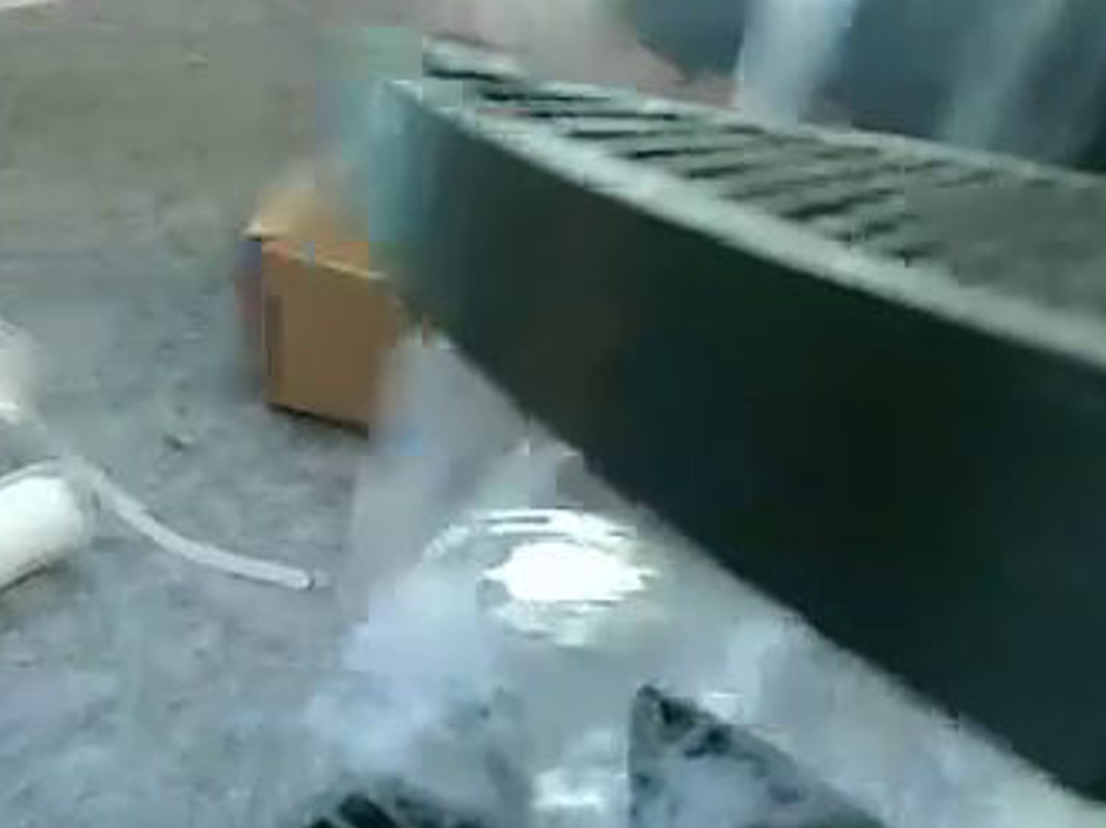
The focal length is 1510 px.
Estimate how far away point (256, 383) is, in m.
0.33
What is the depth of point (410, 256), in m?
0.09
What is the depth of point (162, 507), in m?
0.30
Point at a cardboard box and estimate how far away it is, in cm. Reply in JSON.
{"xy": [320, 306], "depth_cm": 30.0}
